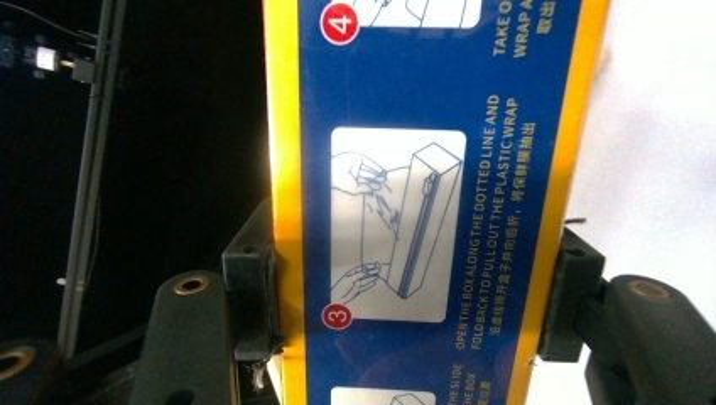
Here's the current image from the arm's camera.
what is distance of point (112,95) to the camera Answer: 903 millimetres
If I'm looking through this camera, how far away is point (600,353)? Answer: 68 millimetres
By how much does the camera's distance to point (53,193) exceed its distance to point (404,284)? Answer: 861 millimetres
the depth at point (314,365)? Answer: 83 millimetres
